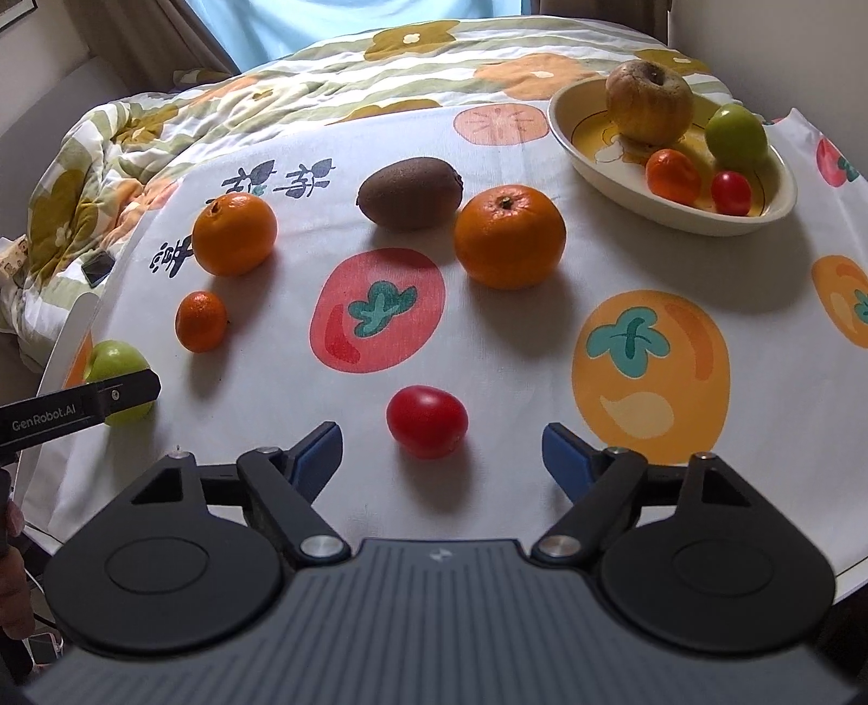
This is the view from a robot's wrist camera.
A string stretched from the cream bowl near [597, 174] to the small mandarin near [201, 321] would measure 25 centimetres.
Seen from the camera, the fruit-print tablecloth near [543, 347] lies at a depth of 20 centimetres.
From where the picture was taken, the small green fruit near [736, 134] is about 21 centimetres away.
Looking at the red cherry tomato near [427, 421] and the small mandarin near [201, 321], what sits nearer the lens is the red cherry tomato.
